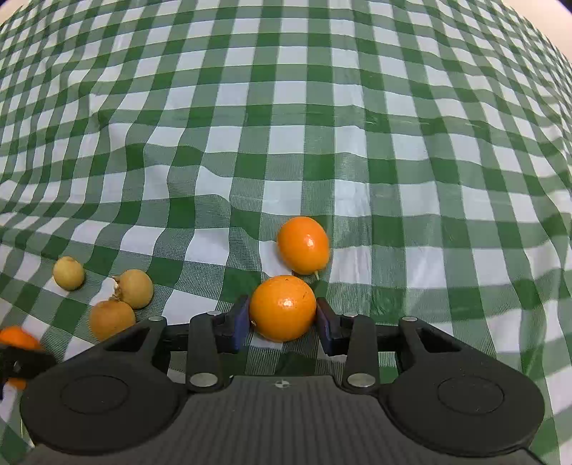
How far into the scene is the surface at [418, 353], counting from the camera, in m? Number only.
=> 0.065
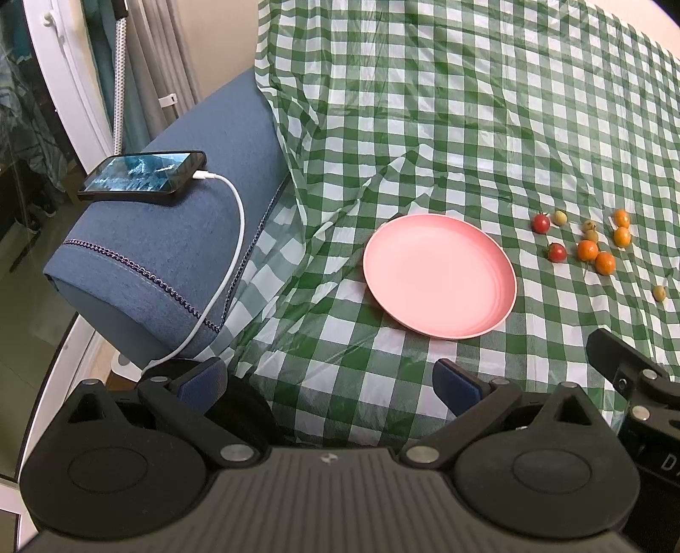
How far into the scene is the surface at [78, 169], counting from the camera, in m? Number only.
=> 0.759
